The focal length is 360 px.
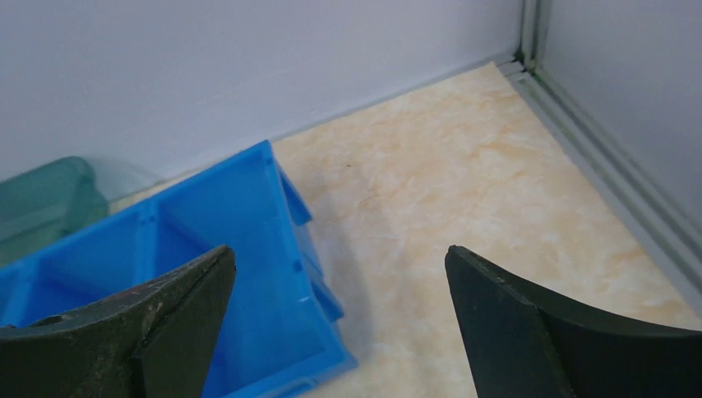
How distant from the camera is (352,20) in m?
0.481

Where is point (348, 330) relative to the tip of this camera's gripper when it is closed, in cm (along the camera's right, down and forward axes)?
(0.2, 11.0, 21.3)

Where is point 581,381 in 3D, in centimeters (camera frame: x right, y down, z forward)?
(4.2, 3.3, 6.5)

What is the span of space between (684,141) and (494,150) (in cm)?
17.3

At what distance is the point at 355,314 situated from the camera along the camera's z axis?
36.9 cm

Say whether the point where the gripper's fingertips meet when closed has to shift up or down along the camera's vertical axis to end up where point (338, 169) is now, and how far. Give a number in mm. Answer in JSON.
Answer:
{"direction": "up", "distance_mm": 65}

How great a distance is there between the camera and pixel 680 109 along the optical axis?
1.066 feet

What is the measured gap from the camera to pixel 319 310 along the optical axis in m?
0.276

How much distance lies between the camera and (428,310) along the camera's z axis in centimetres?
35.1

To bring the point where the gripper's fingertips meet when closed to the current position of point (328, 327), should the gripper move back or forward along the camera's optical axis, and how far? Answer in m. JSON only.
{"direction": "forward", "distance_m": 0.131}

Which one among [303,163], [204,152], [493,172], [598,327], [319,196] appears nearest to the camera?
[598,327]

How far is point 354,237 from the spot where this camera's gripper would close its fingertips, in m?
0.276

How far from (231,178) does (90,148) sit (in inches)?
12.78

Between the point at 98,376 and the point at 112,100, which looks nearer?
the point at 98,376

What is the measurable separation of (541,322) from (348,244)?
0.348 meters

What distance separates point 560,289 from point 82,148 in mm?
684

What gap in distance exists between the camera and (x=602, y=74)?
0.410 meters

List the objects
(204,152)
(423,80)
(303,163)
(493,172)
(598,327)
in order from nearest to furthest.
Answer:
(598,327)
(493,172)
(303,163)
(423,80)
(204,152)

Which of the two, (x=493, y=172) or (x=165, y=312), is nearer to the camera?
(x=165, y=312)

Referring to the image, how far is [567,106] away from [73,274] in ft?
2.116

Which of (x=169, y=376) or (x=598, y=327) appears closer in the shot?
(x=598, y=327)

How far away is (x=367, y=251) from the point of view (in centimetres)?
40.8

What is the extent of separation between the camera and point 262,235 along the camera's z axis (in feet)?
1.520

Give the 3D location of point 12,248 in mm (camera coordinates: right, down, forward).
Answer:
(-593, 82, 619)

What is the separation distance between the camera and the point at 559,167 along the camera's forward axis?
0.397m

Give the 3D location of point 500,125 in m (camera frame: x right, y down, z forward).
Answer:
(0.191, -0.097, 0.457)

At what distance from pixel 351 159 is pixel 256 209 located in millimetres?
146
